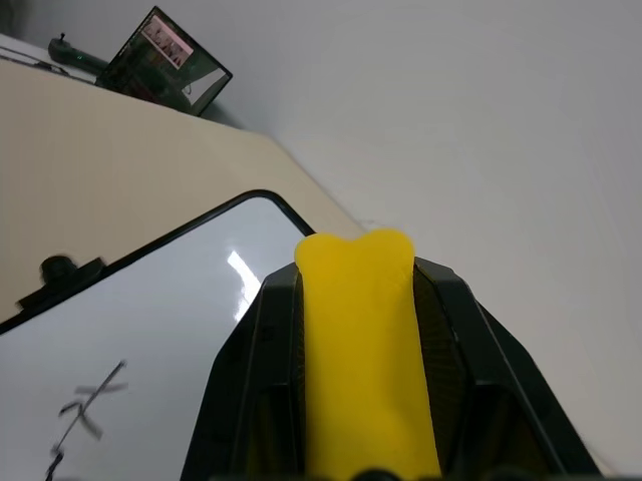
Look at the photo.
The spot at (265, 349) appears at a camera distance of 66 millimetres.
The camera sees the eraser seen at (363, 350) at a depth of 84 millimetres.
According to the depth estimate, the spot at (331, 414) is 79 millimetres from the camera.
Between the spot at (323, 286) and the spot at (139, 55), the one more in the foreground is the spot at (323, 286).
